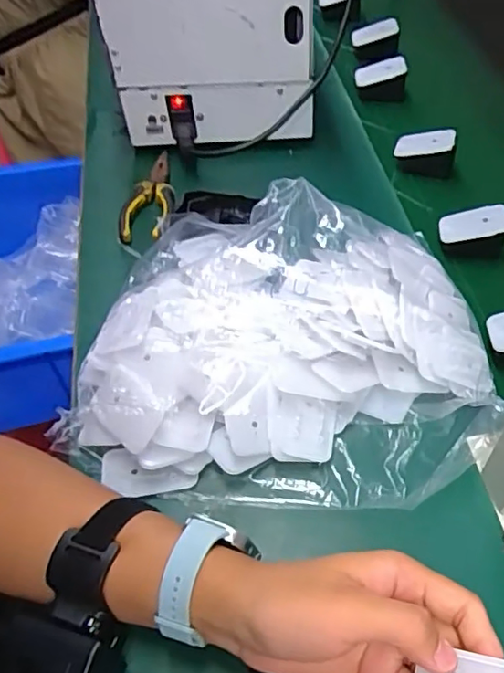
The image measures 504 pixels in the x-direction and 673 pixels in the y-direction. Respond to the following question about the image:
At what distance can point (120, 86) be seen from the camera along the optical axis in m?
0.675

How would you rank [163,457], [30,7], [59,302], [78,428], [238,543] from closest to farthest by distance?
1. [238,543]
2. [163,457]
3. [78,428]
4. [59,302]
5. [30,7]

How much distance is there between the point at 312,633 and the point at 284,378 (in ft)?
0.697

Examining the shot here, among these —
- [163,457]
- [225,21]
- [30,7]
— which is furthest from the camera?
[30,7]

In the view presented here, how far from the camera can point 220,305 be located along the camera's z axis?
1.551 feet

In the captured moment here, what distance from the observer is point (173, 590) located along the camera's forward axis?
0.296 meters

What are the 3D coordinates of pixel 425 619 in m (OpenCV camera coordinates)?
(0.078, 0.129, 0.231)

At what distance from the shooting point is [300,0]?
623 mm

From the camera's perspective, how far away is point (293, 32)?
647 mm

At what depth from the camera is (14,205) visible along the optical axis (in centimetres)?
96.9

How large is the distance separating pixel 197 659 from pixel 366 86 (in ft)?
2.434

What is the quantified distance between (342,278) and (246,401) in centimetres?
14.9

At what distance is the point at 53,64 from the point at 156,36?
813mm

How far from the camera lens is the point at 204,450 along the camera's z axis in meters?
0.419

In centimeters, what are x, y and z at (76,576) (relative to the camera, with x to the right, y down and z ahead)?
(-9.8, 13.7, 31.8)

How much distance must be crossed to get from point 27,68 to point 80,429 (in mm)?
1175

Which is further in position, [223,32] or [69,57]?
[69,57]

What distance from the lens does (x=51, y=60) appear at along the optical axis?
1.350 meters

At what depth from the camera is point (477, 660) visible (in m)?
0.231

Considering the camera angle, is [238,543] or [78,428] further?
[78,428]

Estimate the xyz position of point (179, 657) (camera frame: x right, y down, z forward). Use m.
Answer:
(-0.046, 0.202, 0.336)

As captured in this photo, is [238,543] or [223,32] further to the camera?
[223,32]

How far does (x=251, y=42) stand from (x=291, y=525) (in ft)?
1.669
